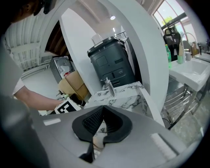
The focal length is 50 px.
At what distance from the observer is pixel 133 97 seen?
0.309 metres

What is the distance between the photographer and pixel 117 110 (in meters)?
0.082

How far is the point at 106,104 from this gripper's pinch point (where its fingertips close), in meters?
0.332

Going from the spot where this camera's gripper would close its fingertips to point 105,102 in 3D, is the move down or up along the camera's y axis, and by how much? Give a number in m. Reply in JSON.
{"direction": "down", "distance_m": 0.121}

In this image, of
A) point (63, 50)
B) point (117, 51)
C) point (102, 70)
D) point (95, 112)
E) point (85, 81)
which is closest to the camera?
point (95, 112)

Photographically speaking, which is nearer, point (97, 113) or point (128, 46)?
point (97, 113)

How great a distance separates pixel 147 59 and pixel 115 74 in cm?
45.5

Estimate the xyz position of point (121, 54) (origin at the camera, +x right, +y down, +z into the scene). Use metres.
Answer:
(0.213, -0.363, 0.588)

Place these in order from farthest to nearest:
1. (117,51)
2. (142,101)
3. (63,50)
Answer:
(63,50) → (117,51) → (142,101)

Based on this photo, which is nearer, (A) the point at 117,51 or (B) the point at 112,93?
(B) the point at 112,93

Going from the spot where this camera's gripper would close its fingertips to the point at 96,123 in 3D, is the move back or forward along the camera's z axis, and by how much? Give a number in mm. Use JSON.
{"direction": "back", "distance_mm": 28}

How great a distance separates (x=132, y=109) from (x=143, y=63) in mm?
398

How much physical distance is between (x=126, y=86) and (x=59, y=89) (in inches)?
48.75

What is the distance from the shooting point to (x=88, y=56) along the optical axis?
28.33 inches

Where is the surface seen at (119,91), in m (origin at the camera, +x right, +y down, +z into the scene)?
(0.123, 0.083, 0.415)

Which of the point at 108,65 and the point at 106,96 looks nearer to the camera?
the point at 106,96

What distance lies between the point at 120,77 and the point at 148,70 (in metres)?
0.407

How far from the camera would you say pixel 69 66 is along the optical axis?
141.3 cm

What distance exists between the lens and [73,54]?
2.180 feet

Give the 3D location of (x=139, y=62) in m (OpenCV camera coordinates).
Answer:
(0.366, -0.208, 0.433)

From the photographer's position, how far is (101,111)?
3.68 inches

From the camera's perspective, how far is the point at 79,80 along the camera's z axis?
30.59 inches

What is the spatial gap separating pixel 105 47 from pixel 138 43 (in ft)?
1.420

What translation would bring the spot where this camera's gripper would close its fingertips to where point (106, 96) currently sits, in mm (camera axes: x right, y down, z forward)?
(20, 78, 331)

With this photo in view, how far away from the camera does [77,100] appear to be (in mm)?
754

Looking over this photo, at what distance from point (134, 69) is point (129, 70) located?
378 millimetres

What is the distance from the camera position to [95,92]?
51.5 cm
